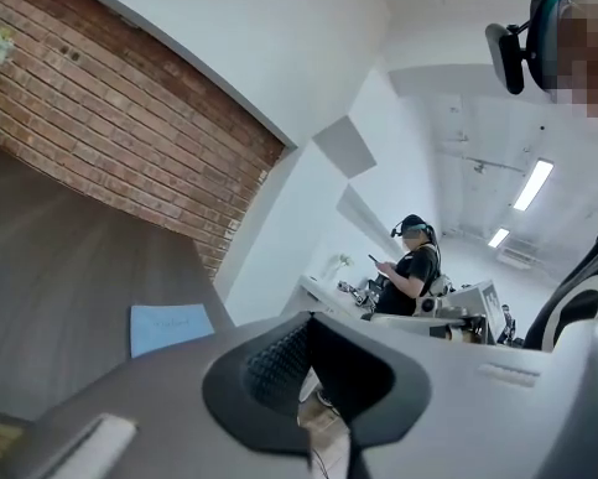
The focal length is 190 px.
| depth at the notebook seen at (171, 328) | 30.0 centimetres |
| measured depth of pixel (225, 222) | 91.0 centimetres |
| depth at pixel (284, 95) | 70.3 centimetres |
| Euclidean distance pixel (225, 222) to the notebook seen at (171, 328) | 67.3 centimetres |
| pixel (370, 163) camera distance | 97.1 centimetres |
| line length pixel (370, 163) to pixel (365, 126) | 22.5 centimetres |
| pixel (365, 126) camera depth | 80.8 centimetres |
